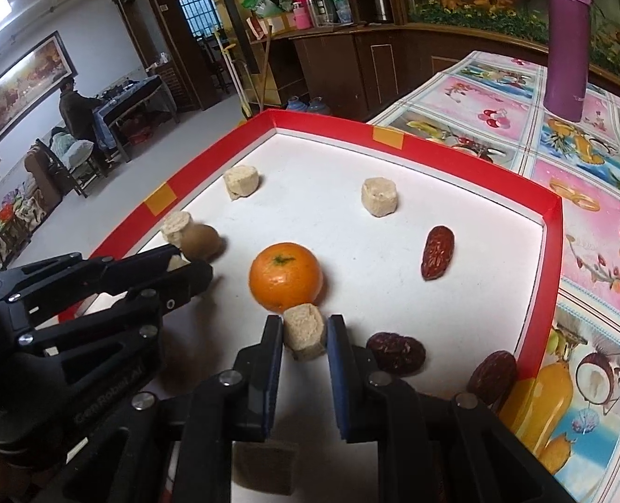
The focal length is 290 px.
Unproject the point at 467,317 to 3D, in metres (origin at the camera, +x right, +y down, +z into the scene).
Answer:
(0.079, 0.033, 0.125)

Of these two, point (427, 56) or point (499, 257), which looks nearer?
point (499, 257)

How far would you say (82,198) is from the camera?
98.57 inches

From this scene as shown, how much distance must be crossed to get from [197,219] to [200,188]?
0.038 m

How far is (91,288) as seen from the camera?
0.119 metres

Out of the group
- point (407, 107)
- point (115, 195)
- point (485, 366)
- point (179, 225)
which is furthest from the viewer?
point (115, 195)

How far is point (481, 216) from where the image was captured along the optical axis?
16.1 centimetres

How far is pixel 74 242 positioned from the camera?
192.0 cm

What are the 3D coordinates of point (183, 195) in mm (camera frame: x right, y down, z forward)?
(-106, -48, 221)

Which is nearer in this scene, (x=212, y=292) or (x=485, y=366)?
(x=485, y=366)

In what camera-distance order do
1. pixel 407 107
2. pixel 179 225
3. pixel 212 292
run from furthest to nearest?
pixel 407 107 → pixel 179 225 → pixel 212 292

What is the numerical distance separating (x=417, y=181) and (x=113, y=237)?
0.762ft

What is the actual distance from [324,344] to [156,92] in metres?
3.919

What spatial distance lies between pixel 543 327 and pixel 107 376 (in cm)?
16.7

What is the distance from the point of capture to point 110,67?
2.908m

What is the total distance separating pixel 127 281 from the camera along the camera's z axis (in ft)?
0.446

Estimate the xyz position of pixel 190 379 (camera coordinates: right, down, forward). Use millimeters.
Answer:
(-62, 67, 130)

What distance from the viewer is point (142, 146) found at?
291.8cm

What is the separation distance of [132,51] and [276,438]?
5.175 metres

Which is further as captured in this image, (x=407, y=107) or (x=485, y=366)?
(x=407, y=107)

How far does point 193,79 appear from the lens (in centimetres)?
283.8

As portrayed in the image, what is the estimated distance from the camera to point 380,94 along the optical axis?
1.291m

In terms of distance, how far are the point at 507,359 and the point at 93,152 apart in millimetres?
3583
